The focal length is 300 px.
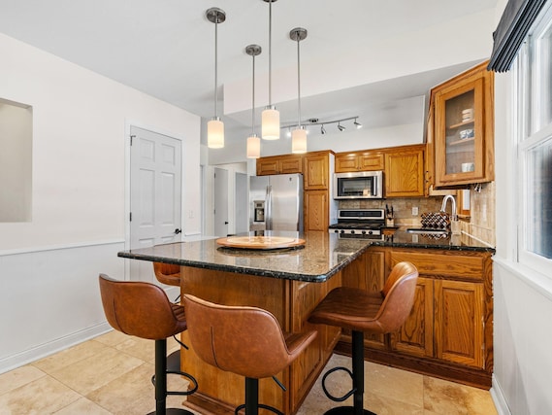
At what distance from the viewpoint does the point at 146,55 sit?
2.53 m

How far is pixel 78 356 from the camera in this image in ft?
7.71

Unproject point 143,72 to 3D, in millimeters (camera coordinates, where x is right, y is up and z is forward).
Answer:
(-1291, 1306, 2813)

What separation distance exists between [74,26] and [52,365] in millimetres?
2542

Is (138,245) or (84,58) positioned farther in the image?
(138,245)

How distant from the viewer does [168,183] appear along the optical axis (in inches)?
141

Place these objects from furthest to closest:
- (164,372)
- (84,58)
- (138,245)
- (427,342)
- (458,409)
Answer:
(138,245) → (84,58) → (427,342) → (458,409) → (164,372)

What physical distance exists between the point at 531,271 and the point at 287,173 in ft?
12.1

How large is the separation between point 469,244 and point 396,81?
1.37 metres

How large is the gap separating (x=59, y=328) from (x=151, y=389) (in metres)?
1.19

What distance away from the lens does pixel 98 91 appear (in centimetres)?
282

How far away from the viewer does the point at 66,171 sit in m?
2.53

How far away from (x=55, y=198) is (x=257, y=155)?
1777 millimetres

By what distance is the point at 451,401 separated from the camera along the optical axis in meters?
1.84

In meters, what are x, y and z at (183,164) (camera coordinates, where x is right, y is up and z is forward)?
(-1.20, 0.55, 3.79)

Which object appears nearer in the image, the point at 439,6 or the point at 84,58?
the point at 439,6

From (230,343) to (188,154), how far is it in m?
3.26

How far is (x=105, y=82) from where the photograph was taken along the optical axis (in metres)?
2.88

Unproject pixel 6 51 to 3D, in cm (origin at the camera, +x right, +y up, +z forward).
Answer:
(-206, 118, 217)

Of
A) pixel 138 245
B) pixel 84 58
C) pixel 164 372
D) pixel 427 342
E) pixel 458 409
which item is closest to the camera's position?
pixel 164 372

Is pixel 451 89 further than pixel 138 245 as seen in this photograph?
No

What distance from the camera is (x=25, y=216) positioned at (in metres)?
2.35

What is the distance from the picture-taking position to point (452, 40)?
216cm
